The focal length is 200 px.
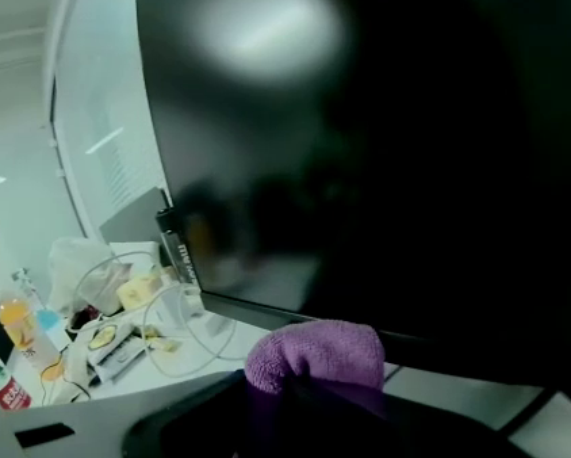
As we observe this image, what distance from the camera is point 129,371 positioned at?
207 millimetres

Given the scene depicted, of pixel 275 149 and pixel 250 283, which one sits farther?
pixel 250 283

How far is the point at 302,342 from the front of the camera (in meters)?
0.09

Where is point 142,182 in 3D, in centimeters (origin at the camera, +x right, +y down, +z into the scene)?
(-36.1, -13.3, 46.1)

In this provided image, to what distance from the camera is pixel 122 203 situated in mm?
581

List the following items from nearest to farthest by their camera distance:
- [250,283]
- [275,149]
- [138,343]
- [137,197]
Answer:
[275,149] → [250,283] → [138,343] → [137,197]

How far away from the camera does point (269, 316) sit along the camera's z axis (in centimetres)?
12.1

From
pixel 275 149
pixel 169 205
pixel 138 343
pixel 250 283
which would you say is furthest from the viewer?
pixel 169 205

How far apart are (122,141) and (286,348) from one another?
2.168ft

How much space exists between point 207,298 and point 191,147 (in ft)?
0.37

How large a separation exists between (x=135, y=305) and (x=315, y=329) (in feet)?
1.52

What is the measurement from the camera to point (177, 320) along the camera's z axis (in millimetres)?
266

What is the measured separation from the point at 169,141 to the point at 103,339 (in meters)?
0.34

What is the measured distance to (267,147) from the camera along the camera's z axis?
9.2cm

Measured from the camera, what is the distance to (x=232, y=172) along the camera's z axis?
106mm

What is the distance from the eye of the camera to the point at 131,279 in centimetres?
40.5

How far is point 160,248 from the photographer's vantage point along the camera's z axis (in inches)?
17.50

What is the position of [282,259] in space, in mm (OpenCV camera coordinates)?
(-2, 16, 105)

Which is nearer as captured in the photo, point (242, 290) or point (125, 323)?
point (242, 290)

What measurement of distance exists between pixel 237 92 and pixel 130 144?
53.6cm

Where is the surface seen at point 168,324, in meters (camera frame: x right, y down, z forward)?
(-0.181, 0.142, 0.262)

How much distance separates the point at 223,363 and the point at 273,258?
198mm

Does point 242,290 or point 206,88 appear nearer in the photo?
point 206,88
